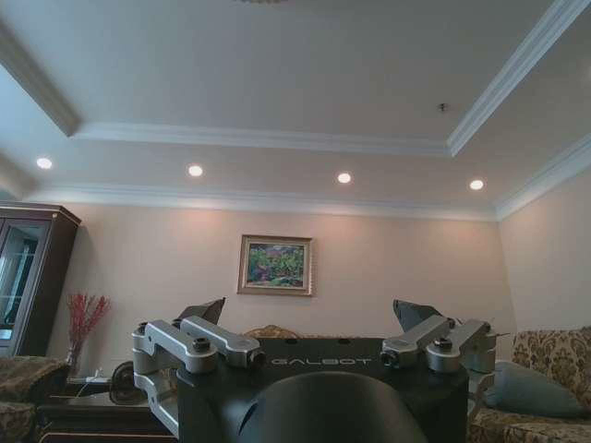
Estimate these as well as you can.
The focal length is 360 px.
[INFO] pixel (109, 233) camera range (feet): 12.2
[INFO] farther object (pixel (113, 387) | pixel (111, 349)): pixel (111, 349)
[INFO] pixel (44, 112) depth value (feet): 8.9
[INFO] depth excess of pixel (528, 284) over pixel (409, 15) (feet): 4.8
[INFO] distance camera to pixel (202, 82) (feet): 8.4
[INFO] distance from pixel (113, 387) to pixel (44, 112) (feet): 6.8
